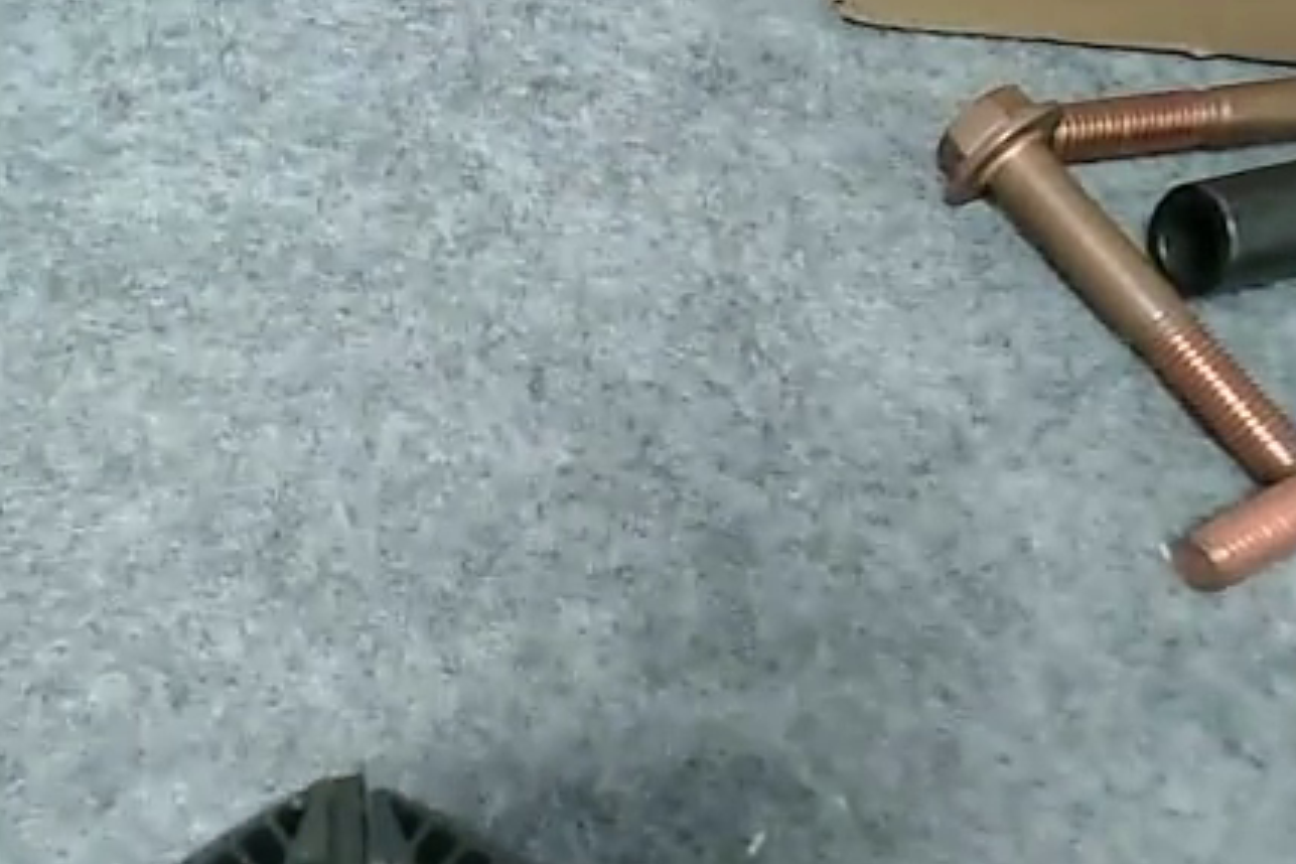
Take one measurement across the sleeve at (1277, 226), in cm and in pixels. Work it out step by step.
True size ≈ 1.8 cm
Opposite edges: (1264, 168), (1290, 280)
Size in pixels = √((1290 - 1264)² + (280 - 168)²) = 115 px
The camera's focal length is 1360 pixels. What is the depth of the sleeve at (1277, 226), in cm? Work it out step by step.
Depth = focal length × true size / size in pixels = 1360 × 1.8 / 115 = 21.3 cm
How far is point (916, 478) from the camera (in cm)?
20.3
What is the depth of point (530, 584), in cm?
19.1
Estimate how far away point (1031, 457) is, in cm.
20.7
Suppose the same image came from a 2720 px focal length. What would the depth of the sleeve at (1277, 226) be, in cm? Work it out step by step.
Depth = focal length × true size / size in pixels = 2720 × 1.8 / 115 = 42.6 cm
